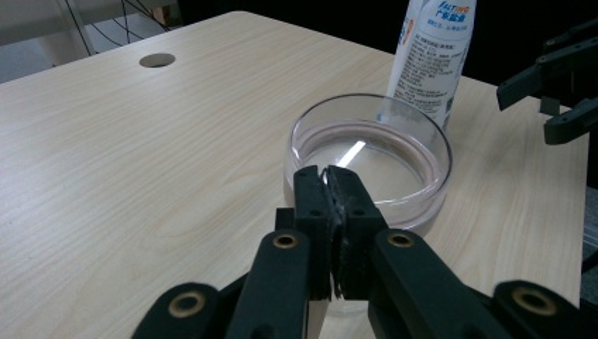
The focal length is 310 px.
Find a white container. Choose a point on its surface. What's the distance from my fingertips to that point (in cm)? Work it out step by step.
Where the fingertips would meet: pixel (326, 187), depth ≈ 11.2 cm
White container: pixel (435, 38), depth ≈ 21.4 cm
Ahead = object depth - fingertip depth = 21.4 - 11.2 = 10.2 cm
Right of the fingertips ≈ 8.6 cm
Down from the fingertips ≈ -9.8 cm
Distance = √(ahead² + right² + down²) = √(10.2² + 8.6² + (-9.8)²) = 16.6 cm
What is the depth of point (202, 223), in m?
0.231
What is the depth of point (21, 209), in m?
0.233
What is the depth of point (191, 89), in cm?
37.9
